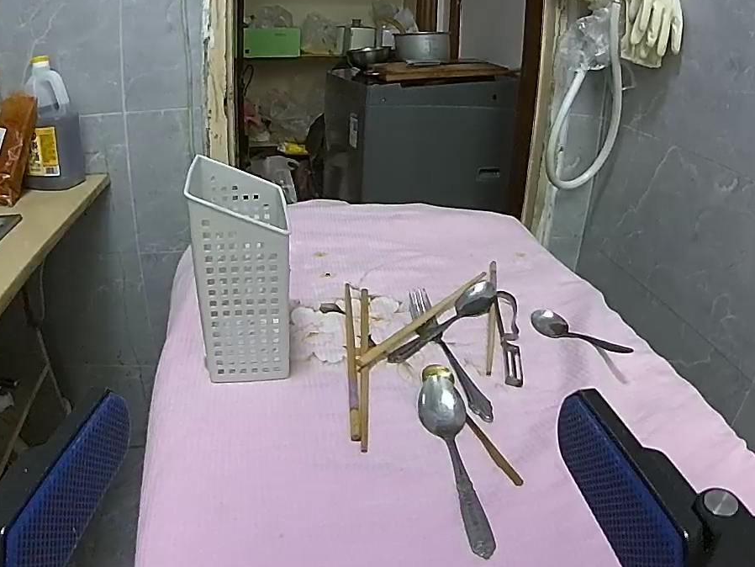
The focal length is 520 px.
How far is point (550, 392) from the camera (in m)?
0.42
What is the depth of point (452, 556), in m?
0.27
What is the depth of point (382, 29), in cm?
208.0
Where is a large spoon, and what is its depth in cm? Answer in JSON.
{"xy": [438, 401], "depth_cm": 38.4}
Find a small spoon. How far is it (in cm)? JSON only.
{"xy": [546, 321], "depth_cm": 51.1}
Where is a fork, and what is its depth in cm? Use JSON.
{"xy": [419, 303], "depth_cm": 55.1}
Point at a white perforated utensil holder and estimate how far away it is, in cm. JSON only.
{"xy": [256, 325], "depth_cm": 40.6}
